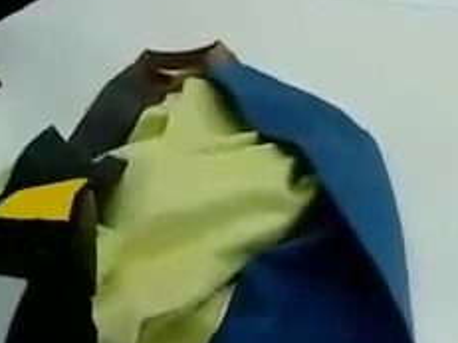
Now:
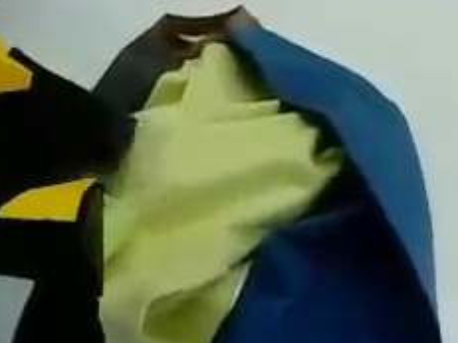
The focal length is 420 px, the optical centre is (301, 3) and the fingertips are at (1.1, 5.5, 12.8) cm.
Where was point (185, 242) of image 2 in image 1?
[172, 267]
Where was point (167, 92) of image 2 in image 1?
[150, 126]
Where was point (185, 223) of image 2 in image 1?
[171, 248]
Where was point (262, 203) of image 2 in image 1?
[244, 229]
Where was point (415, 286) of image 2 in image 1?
[389, 303]
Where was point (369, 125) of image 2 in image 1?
[342, 153]
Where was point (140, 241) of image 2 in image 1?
[130, 265]
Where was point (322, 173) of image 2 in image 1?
[298, 199]
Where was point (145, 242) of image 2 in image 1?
[135, 267]
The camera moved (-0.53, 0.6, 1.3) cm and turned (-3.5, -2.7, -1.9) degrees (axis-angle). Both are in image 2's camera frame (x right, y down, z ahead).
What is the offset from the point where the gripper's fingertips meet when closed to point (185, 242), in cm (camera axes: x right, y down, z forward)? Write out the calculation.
In image 1: (172, 267)
Lens distortion: too large to triangulate
Depth ~ 16.8 cm
Right of the camera ~ -5.4 cm
Down from the camera ~ 11.2 cm
From the fingertips = (right, down, depth) - fingertips = (-5.4, 11.2, 16.8) - (1.1, 5.5, 12.8) = (-6.5, 5.7, 4.0) cm
Between the fingers? no
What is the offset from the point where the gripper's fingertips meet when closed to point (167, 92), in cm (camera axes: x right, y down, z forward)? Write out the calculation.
In image 1: (150, 126)
Lens distortion: too large to triangulate
Depth ~ 27.4 cm
Right of the camera ~ -9.2 cm
Down from the camera ~ 6.1 cm
From the fingertips = (right, down, depth) - fingertips = (-9.2, 6.1, 27.4) - (1.1, 5.5, 12.8) = (-10.3, 0.6, 14.6) cm
Between the fingers? no
